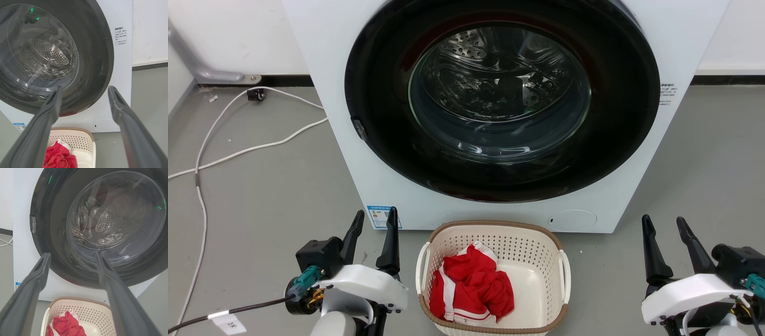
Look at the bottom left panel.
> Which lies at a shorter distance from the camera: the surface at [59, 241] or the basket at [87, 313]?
the surface at [59, 241]
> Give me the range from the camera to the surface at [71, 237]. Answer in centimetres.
about 39.6 centimetres
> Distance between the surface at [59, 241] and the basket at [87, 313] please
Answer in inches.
about 15.6 inches
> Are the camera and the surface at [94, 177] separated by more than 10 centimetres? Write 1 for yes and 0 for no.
1
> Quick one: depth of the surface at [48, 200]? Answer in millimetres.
about 288 millimetres
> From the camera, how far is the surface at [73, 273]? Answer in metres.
about 0.436 metres
